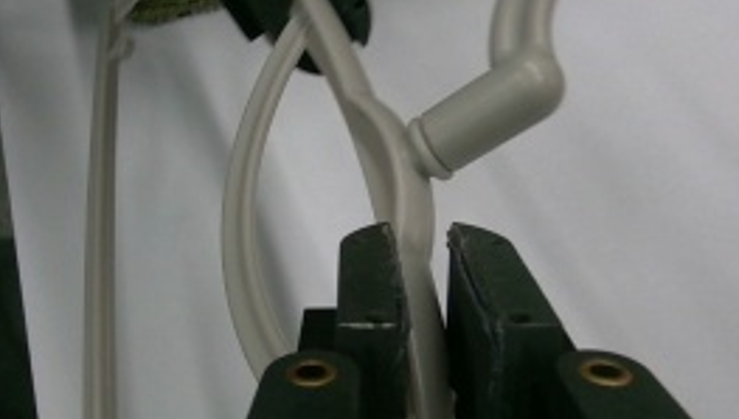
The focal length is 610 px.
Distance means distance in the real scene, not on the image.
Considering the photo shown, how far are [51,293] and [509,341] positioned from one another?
0.231 m

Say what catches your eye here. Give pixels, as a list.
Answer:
- hanger (411, 184)
- hook (524, 9)

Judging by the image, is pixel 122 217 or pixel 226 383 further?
pixel 122 217

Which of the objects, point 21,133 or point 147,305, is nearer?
point 147,305

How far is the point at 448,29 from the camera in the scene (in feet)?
1.098

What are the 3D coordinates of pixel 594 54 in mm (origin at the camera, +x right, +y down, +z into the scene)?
(117, -80, 323)

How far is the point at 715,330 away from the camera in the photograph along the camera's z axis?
237 mm

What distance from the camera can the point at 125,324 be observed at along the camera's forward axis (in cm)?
24.2

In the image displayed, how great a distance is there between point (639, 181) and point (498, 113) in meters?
0.208

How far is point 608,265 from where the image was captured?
10.01 inches

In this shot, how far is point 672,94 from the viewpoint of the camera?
30.6 centimetres

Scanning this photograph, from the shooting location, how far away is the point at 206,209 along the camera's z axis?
27.2 centimetres

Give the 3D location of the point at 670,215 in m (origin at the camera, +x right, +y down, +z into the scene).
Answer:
(0.131, 0.003, 0.267)

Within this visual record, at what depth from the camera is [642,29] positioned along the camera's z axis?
0.333 m

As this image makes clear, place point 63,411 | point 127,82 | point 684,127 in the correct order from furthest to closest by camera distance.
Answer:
point 127,82
point 684,127
point 63,411

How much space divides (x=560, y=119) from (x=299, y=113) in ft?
0.417

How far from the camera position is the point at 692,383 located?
0.741ft

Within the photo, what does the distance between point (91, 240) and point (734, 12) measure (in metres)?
0.350
